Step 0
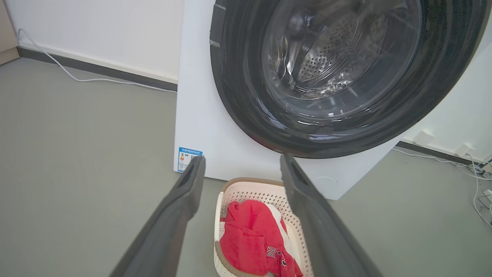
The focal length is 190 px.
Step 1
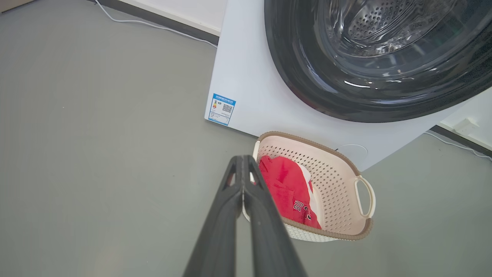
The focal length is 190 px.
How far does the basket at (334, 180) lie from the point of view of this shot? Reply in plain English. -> The depth is 63.3 centimeters.
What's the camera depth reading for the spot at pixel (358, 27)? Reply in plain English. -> 43.6 centimeters, roughly.
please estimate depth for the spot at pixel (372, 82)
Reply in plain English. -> It's about 49.0 centimeters away.
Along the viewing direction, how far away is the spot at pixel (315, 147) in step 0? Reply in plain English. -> Roughly 55.2 centimeters from the viewpoint.
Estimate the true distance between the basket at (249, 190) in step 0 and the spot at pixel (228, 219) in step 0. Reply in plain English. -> Somewhere around 11.5 centimeters.
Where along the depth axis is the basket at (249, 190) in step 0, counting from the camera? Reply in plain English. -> That's 62.7 centimeters.
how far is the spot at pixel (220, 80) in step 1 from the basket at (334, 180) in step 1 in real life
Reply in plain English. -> Close to 49.1 centimeters.
